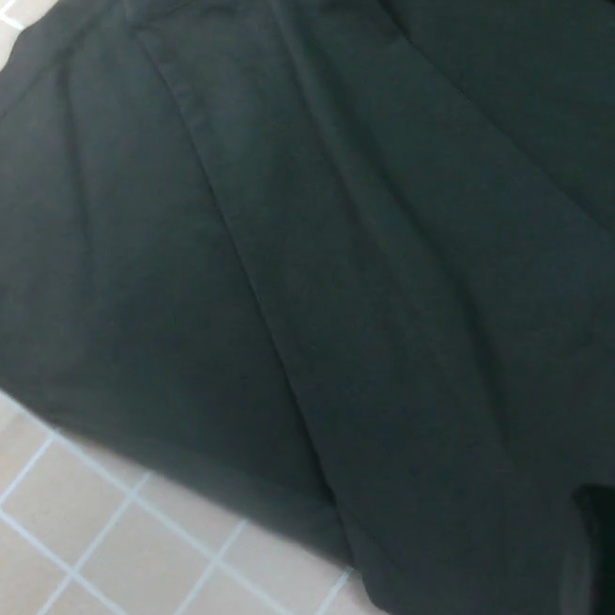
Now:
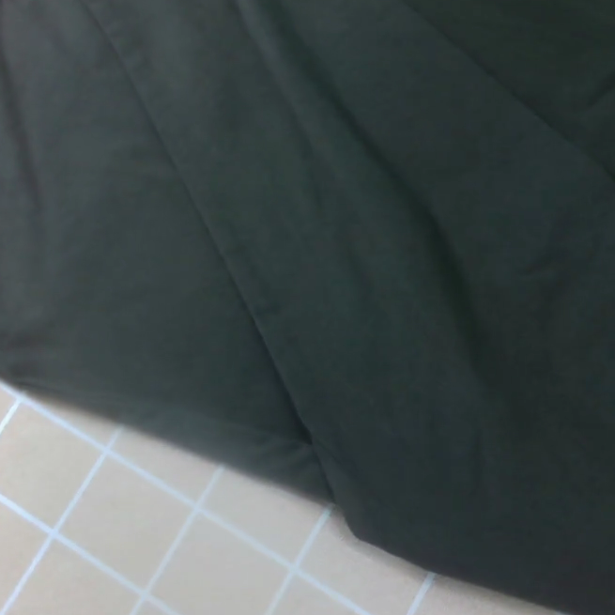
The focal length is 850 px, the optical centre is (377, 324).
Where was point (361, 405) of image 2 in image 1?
[388, 472]
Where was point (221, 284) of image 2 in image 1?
[259, 341]
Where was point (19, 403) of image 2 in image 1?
[51, 440]
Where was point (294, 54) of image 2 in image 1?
[349, 128]
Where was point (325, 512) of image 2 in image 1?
[343, 575]
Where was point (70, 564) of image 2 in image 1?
[86, 606]
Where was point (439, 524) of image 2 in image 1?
[456, 598]
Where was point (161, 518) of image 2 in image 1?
[179, 567]
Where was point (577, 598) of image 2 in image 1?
out of view
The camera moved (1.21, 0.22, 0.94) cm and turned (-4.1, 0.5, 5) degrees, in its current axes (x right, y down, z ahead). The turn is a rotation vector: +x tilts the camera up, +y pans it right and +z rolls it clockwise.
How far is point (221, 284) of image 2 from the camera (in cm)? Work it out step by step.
Match in image 1: (259, 341)
Lens distortion: small
Corrected for the turn = (259, 341) rotated by (4.1, -0.5, -5) degrees = (251, 291)
Parallax in x = 251 - 221 = 30 px
Pixels from centre = 251 - 377 = -126 px
Depth = (focal length * move right - pixels from centre * move ahead) / parallax = (850 * 1.21 - (-126) * 0.94) / 30 = (1028.5 - (-118.44)) / 30 = 1146.94 / 30 = 38.2 cm
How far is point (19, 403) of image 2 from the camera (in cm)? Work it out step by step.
Match in image 1: (51, 440)
Lens distortion: small
Corrected for the turn = (51, 440) rotated by (4.1, -0.5, -5) degrees = (54, 407)
Parallax in x = 54 - 19 = 35 px
Pixels from centre = 54 - 377 = -323 px
Depth = (focal length * move right - pixels from centre * move ahead) / parallax = (850 * 1.21 - (-323) * 0.94) / 35 = (1028.5 - (-303.62)) / 35 = 1332.12 / 35 = 38.1 cm
